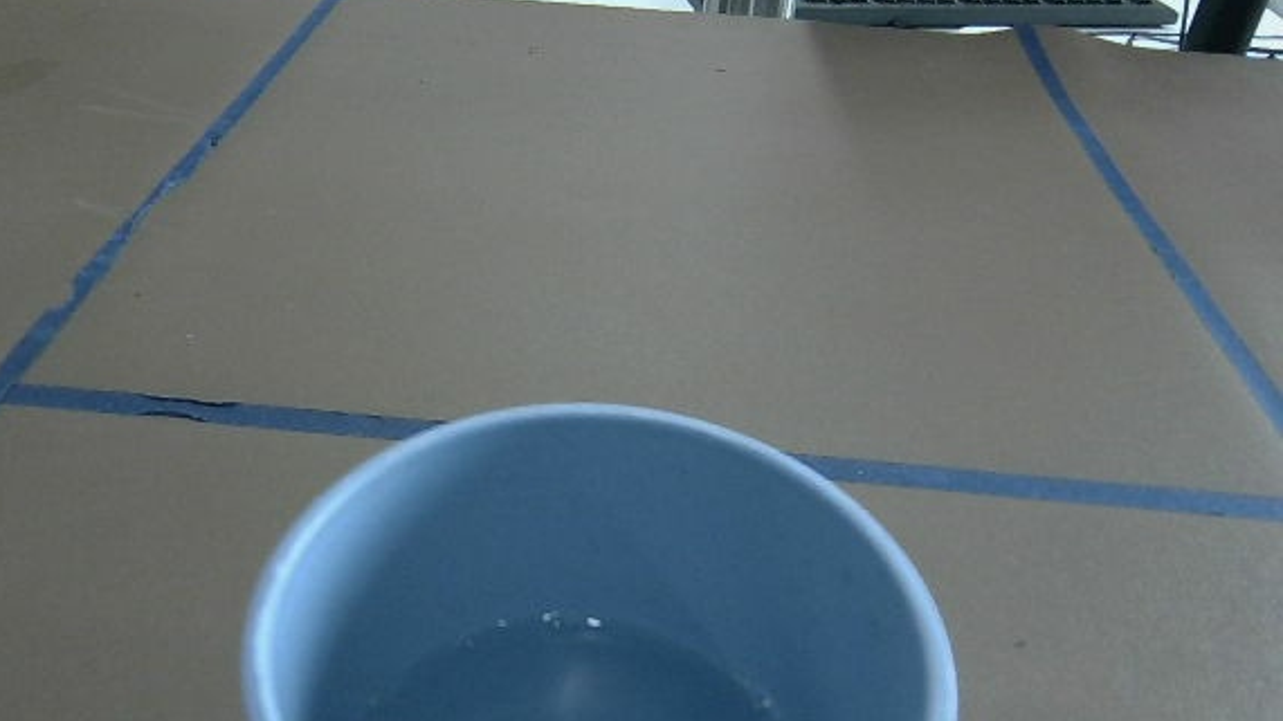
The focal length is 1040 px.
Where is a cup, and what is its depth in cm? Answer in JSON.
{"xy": [601, 697], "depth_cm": 16.9}
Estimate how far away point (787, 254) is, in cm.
39.9
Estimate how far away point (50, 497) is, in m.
0.279
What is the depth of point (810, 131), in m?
0.491
